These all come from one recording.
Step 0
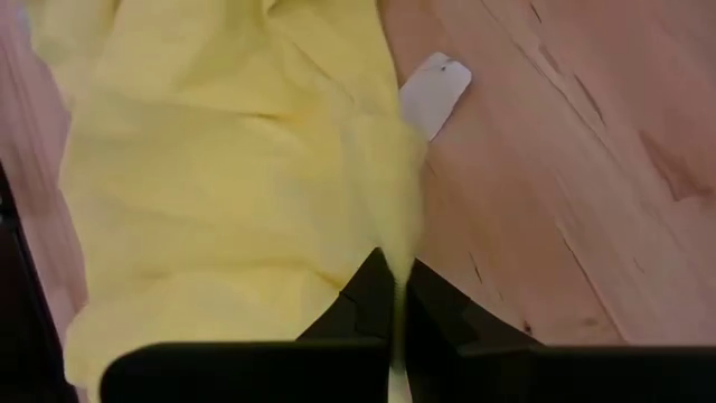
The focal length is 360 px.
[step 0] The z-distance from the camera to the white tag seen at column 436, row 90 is 217 mm.
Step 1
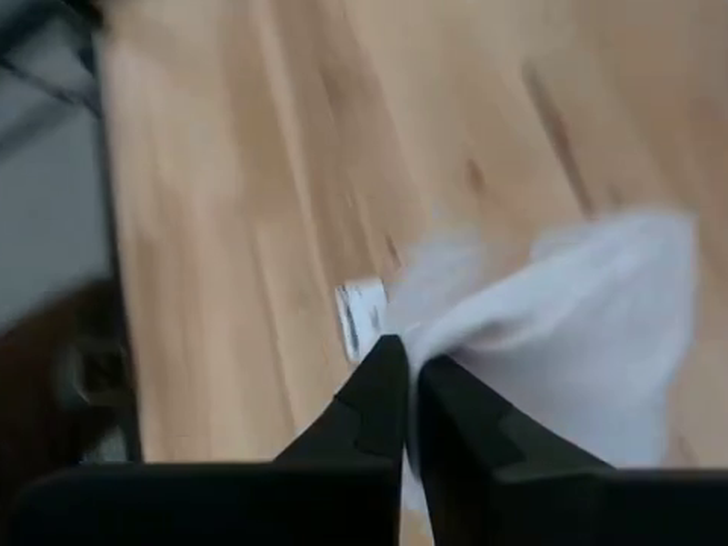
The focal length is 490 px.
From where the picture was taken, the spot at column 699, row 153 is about 283 mm away.
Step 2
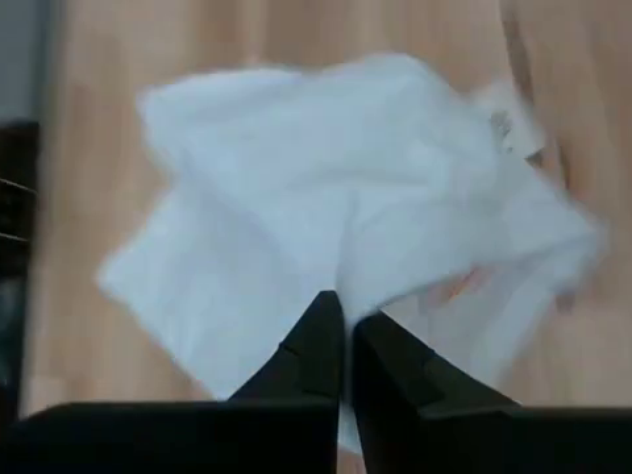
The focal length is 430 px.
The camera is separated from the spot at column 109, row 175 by 362 mm.
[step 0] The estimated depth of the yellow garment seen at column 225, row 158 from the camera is 214 mm.
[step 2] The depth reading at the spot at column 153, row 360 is 308 mm.
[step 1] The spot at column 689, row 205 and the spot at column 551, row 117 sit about 101 mm from each other.
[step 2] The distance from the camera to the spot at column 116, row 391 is 309 mm.
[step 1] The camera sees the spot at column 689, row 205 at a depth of 279 mm.
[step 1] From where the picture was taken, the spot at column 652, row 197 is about 289 mm away.
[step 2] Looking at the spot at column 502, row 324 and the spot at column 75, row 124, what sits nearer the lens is the spot at column 502, row 324.
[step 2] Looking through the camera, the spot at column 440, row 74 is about 307 mm away.
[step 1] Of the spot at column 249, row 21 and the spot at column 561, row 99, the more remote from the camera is the spot at column 249, row 21.
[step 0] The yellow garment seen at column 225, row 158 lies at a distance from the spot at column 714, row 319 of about 266 mm.
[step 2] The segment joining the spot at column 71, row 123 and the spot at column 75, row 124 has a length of 5 mm.
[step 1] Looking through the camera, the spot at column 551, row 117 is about 326 mm away.
